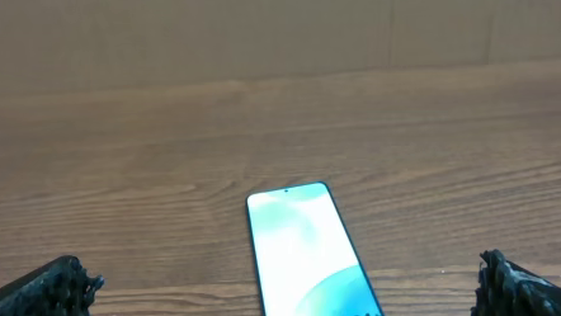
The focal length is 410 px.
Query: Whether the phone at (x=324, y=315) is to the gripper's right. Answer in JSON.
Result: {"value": true}
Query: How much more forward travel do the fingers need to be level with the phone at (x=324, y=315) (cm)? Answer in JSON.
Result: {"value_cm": 11.4}
